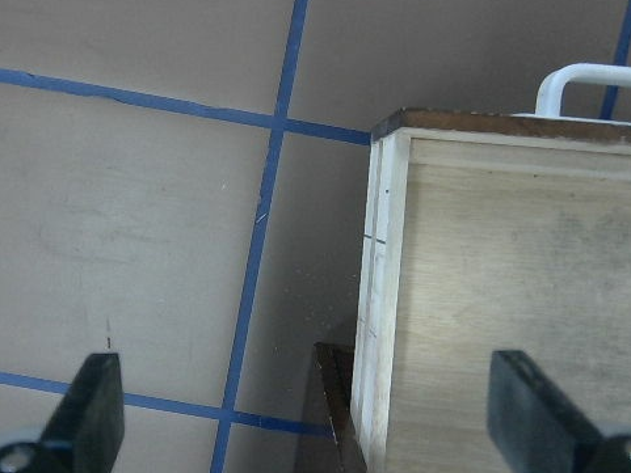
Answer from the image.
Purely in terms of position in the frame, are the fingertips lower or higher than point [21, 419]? higher
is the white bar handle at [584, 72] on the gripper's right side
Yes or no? yes
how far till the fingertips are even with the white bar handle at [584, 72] 22.5 centimeters
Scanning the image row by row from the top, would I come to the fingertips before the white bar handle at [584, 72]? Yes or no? no
